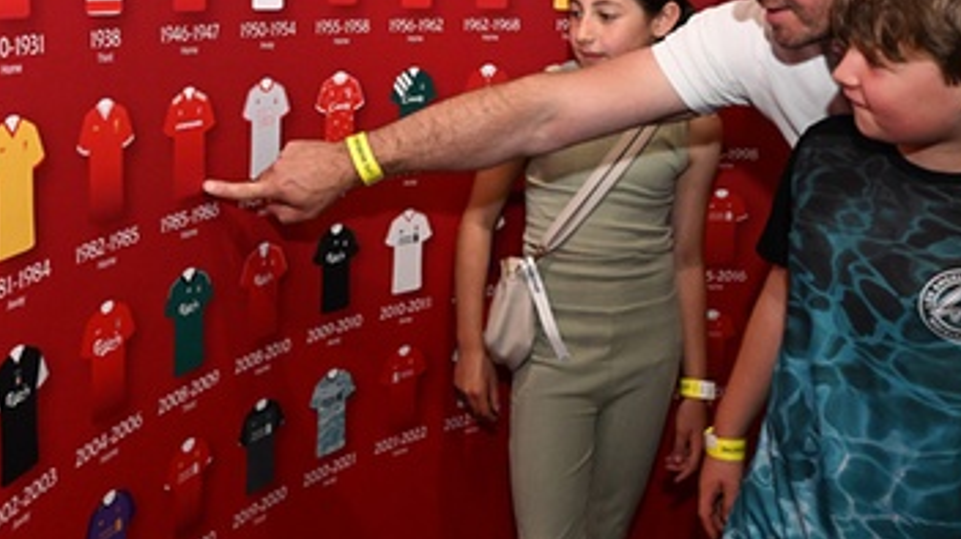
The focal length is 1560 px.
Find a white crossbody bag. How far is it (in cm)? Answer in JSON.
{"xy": [524, 272], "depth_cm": 228.1}
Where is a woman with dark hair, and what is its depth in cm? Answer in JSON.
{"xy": [587, 406], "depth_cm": 227.9}
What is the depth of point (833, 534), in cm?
162.4
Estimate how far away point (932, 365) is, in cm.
154.3
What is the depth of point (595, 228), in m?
2.282
